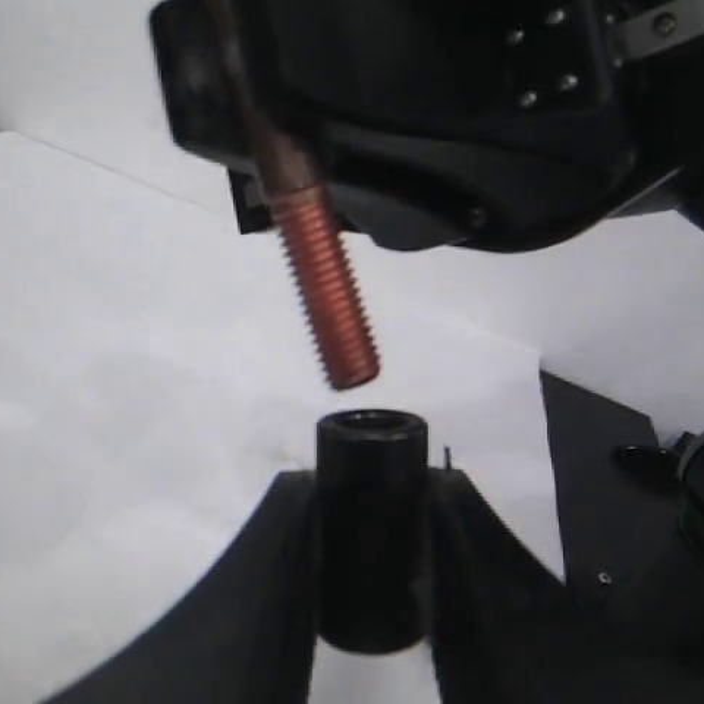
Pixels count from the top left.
estimated depth of the bolt ... 4.5 inches
the sleeve measured width ... 0.6 inches
the sleeve distance from lens ... 4.1 inches
